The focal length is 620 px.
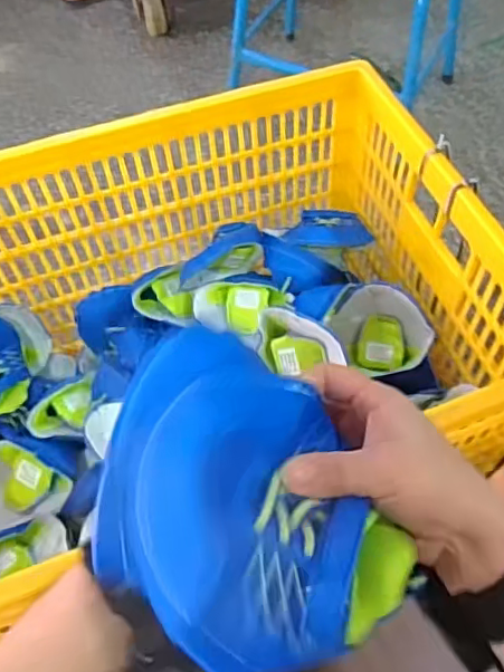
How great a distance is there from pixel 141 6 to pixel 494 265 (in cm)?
117.6

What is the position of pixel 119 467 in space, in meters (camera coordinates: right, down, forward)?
(-0.058, 0.057, 0.283)

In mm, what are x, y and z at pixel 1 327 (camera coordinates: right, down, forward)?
(-346, -13, 880)

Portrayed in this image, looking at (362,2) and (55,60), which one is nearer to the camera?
(55,60)

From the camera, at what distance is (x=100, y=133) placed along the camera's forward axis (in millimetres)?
717

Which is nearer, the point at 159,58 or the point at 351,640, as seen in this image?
the point at 351,640

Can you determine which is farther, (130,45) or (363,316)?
(130,45)

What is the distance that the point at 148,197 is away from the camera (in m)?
0.81

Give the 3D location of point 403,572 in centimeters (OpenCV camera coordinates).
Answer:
(7.1, 11.0, 30.1)

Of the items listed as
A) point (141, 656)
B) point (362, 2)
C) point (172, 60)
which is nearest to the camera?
point (141, 656)

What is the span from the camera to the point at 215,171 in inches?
32.07

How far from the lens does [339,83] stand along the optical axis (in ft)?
2.50

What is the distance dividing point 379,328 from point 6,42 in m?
1.21

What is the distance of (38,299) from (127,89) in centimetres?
70.9

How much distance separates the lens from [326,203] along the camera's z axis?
93.9 centimetres

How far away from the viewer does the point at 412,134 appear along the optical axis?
0.69 meters

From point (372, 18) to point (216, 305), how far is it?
117.9cm

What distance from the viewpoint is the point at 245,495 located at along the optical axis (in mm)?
286

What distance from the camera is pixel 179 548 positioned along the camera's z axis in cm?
27.1

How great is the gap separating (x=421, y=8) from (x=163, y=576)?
3.293ft

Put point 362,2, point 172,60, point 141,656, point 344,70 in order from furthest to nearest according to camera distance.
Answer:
point 362,2 > point 172,60 > point 344,70 > point 141,656

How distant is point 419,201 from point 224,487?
0.54 meters

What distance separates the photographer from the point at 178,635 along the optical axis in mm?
272
